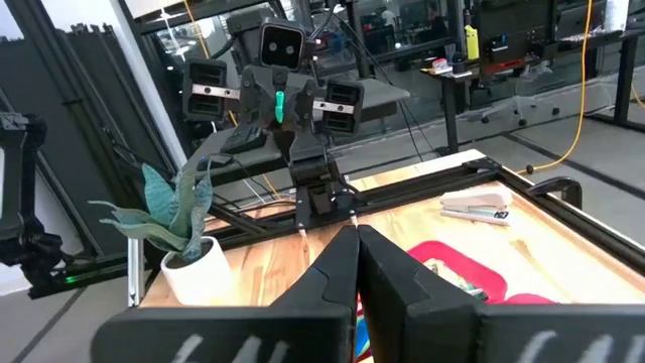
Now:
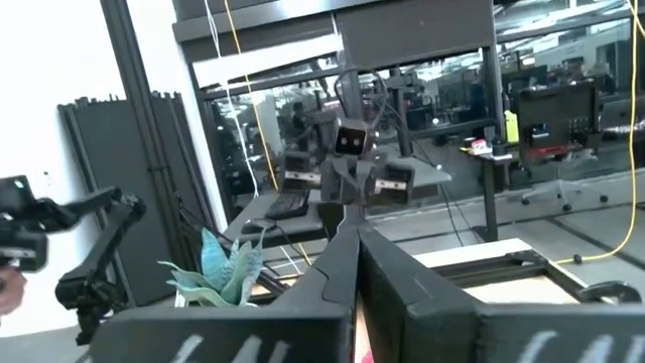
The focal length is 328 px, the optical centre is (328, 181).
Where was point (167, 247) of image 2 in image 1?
[106, 187]
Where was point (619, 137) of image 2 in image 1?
[573, 46]
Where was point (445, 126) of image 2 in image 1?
[407, 48]
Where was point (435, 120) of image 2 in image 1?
[398, 44]
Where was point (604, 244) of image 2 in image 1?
[553, 154]
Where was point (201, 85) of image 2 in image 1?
[134, 14]
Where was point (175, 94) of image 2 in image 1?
[105, 27]
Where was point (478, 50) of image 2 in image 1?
out of view
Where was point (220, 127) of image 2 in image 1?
[169, 67]
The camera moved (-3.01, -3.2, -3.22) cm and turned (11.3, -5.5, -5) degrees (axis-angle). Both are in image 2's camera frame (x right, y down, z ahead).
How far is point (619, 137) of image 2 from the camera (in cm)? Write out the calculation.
Match in image 1: (573, 46)
Lens distortion: small
Without the rotation = (573, 46) rotated by (-11.3, 5.5, 5) degrees = (619, 132)
Disparity in y = 132 - 137 = -5 px, too small to triangulate
Depth by eye ≈ 211.6 cm
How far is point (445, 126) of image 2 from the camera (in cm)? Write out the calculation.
Match in image 1: (407, 48)
Lens distortion: small
Without the rotation = (407, 48) rotated by (-11.3, 5.5, 5) degrees = (444, 124)
Disparity in y = 124 - 126 = -2 px, too small to triangulate
Depth by eye ≈ 357.6 cm
